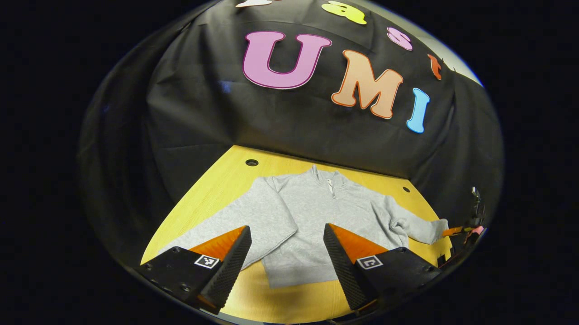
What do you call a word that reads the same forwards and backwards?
A palindrome
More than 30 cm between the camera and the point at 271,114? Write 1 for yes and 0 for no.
1
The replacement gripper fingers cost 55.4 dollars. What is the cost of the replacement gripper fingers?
The replacement gripper fingers cost 55.4 dollars.
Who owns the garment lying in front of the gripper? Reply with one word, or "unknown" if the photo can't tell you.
Unknown
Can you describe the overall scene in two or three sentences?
A grey long-sleeved top is spread out on a light wooden table, with two gripper fingers reaching in from the bottom of the view. Behind the table hangs a dark backdrop decorated with large colourful letters. The fisheye lens gives the picture a rounded, dark border.
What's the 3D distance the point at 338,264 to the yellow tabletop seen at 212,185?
41.3 cm
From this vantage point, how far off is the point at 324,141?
59.1 cm
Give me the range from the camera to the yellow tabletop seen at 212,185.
39.4 cm
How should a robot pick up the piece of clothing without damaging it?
Pinch the fabric gently and lift slowly.
